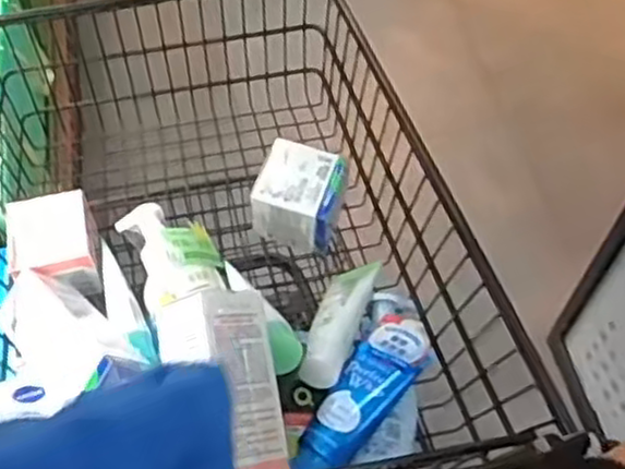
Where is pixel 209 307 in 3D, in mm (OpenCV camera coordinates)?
(-81, 56, 607)

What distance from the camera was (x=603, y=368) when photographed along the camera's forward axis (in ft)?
4.421

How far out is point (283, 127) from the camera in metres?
0.901

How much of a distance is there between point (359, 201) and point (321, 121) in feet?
0.394

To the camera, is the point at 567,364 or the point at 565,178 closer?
the point at 567,364

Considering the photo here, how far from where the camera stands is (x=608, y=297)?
4.233ft

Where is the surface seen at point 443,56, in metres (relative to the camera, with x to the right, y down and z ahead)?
(0.308, -0.426, 1.877)

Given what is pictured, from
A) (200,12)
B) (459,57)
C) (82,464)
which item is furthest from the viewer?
(459,57)

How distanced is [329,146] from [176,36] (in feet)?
0.696

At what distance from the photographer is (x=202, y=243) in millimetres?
756

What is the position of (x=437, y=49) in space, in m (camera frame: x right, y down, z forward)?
(0.296, -0.443, 1.879)

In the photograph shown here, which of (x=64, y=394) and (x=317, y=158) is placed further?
(x=317, y=158)

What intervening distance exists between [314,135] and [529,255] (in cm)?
86.1

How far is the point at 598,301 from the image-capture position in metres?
1.324

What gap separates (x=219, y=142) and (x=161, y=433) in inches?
29.48

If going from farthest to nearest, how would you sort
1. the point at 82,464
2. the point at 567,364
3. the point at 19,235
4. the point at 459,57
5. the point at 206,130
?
the point at 459,57 → the point at 567,364 → the point at 206,130 → the point at 19,235 → the point at 82,464

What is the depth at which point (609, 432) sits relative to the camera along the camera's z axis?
4.496ft

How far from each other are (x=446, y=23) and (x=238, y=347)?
1414mm

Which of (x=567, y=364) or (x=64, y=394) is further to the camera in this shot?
(x=567, y=364)

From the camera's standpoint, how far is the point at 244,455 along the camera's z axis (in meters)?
0.592

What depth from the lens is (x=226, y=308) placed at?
0.615 m

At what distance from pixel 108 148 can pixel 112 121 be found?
0.035 m

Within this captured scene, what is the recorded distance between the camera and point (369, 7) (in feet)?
6.439
